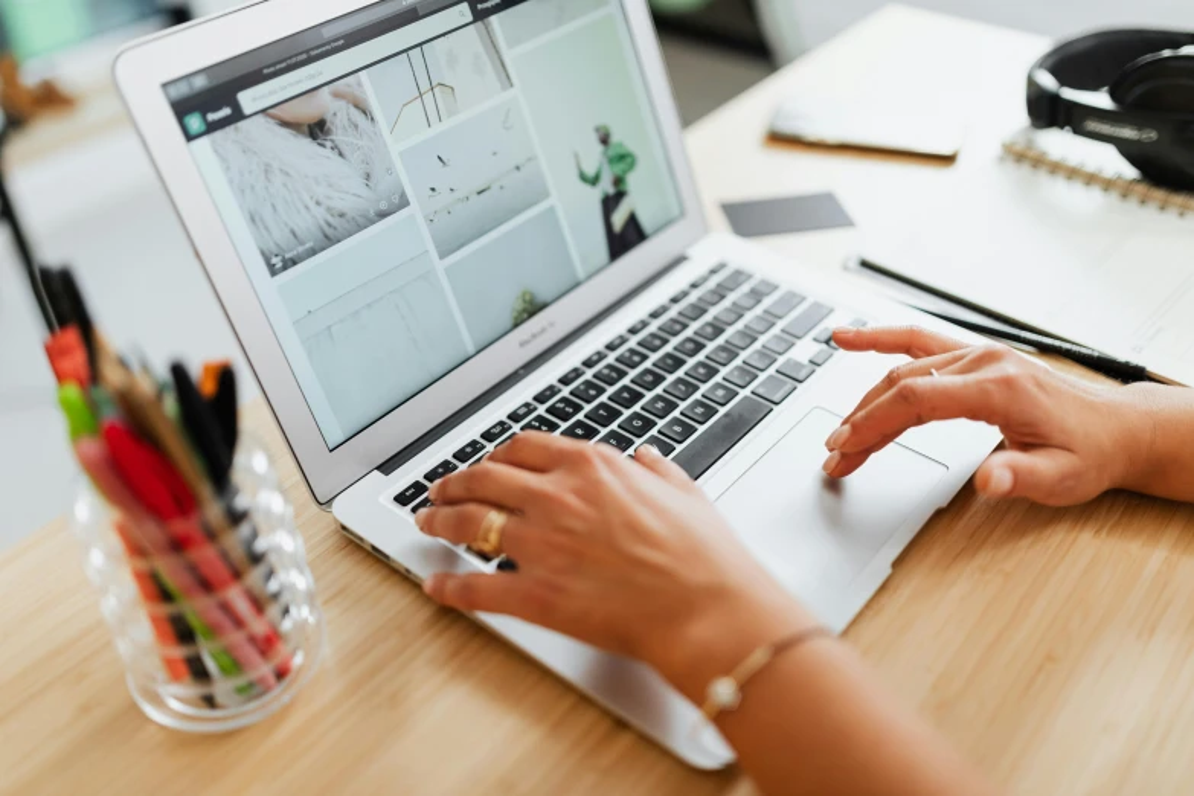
What size is the gold bracelet along its longest edge?
5.4 centimeters.

what length is the glass pencil holder
11.2 centimeters.

20 centimeters wide hole, the glass pencil holder pass or not
Yes.

Depth check: which is nearer the camera, the glass pencil holder or the laptop keyboard?
The glass pencil holder.

